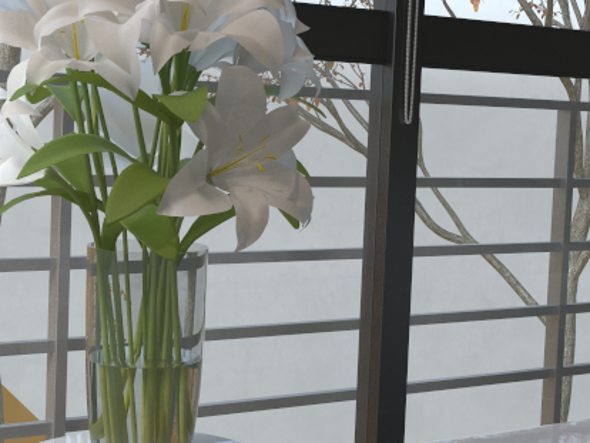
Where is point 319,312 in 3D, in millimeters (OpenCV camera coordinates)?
(68, 243, 3384)

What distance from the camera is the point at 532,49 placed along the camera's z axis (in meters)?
2.35

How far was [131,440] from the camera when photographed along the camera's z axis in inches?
58.1

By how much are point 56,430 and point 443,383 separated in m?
1.53

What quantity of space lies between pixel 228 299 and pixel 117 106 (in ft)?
6.03

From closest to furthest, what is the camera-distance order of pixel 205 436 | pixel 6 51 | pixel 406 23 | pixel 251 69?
pixel 251 69
pixel 205 436
pixel 406 23
pixel 6 51

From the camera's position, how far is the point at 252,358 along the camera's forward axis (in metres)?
3.37

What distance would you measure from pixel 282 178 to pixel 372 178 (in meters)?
3.47

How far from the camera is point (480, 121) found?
11.7ft

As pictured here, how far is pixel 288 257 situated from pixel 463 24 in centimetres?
294

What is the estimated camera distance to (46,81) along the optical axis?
4.39 feet

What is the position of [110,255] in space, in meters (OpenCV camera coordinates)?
(-0.21, 0.04, 1.46)

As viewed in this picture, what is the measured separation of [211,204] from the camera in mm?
1316

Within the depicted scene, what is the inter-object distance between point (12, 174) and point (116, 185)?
177 millimetres

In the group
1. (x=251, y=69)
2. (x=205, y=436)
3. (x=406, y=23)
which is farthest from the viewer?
(x=406, y=23)

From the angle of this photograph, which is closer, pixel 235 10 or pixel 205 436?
pixel 235 10

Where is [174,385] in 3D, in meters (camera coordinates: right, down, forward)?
(-0.14, 0.19, 1.48)

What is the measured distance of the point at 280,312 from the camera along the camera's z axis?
11.4 ft

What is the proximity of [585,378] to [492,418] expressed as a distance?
31cm

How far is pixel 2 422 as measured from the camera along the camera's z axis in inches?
600

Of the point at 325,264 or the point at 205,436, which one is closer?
the point at 205,436

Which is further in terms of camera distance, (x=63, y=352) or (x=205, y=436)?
(x=63, y=352)

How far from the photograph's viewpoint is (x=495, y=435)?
1607 millimetres
